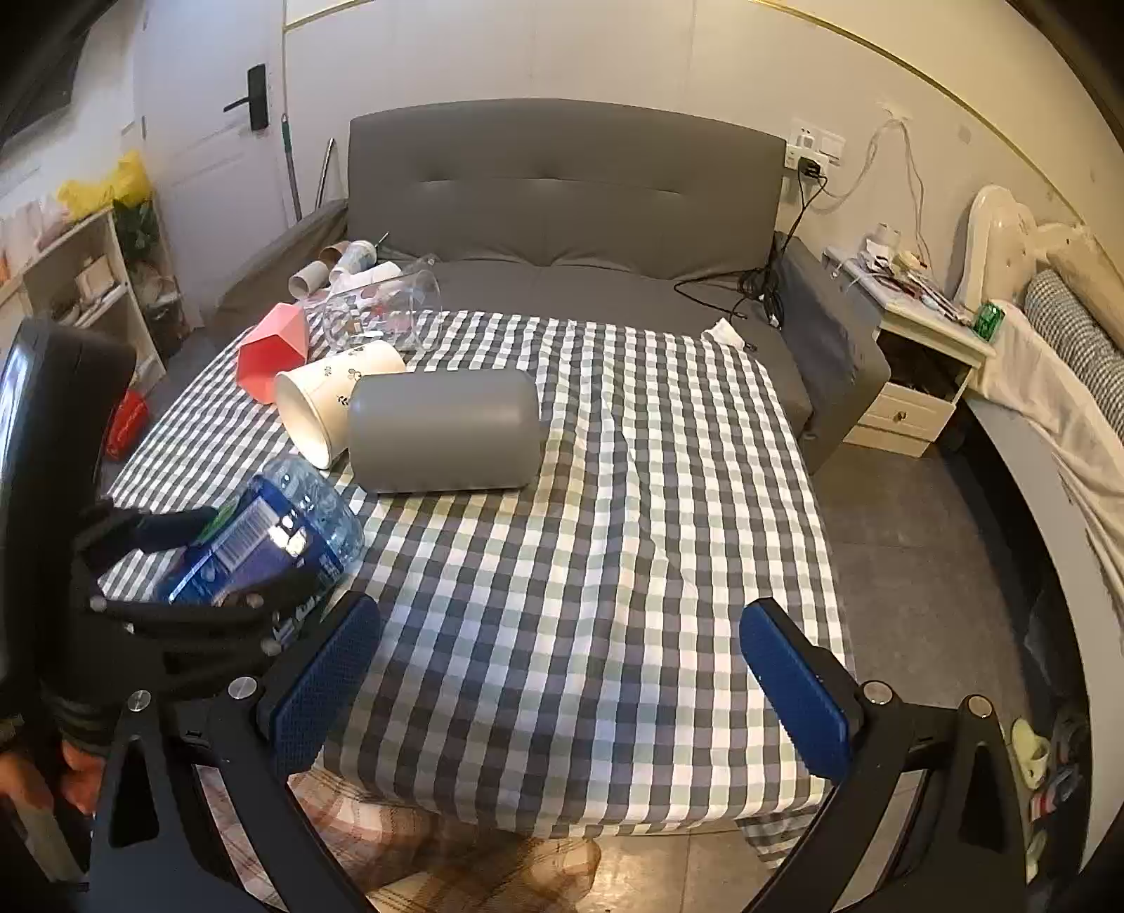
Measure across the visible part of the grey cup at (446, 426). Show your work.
Actual size ≈ 6.8 cm
Endpoints: (444, 371), (449, 492)
Size in the image = √((449 - 444)² + (492 - 371)²) = 121 px
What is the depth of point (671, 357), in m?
0.37
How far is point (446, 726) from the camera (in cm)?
16.8
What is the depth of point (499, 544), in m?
0.24
